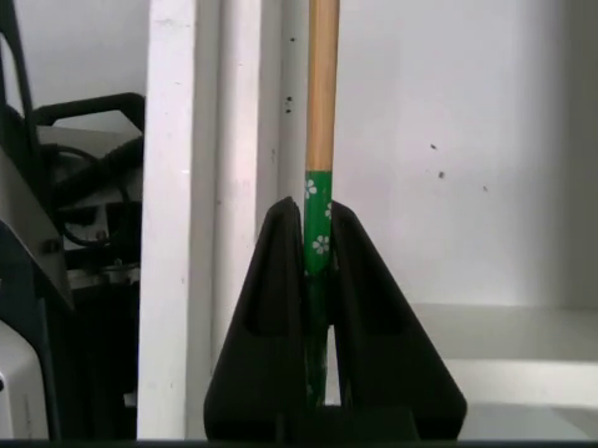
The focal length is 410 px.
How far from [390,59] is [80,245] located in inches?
16.47

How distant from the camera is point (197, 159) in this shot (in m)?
0.150

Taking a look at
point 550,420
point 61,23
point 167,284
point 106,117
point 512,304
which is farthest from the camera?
point 61,23

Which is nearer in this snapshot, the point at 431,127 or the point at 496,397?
the point at 496,397

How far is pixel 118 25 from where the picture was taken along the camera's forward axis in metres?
0.756

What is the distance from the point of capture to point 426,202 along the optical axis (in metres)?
0.301

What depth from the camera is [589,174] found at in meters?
0.294

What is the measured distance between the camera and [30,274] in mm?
252

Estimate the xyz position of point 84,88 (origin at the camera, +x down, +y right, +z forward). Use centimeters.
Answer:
(-26.1, -41.7, 76.3)

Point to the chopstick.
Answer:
(320, 112)

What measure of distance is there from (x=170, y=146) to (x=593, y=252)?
296mm

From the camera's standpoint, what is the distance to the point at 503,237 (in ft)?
0.971

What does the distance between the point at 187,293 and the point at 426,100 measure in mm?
239

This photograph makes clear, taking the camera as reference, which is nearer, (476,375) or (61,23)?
(476,375)

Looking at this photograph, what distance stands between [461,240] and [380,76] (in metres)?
0.135

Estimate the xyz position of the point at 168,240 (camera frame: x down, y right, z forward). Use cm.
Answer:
(0.6, -4.7, 14.3)

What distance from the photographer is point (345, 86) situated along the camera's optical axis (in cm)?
31.1

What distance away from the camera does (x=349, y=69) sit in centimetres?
31.1
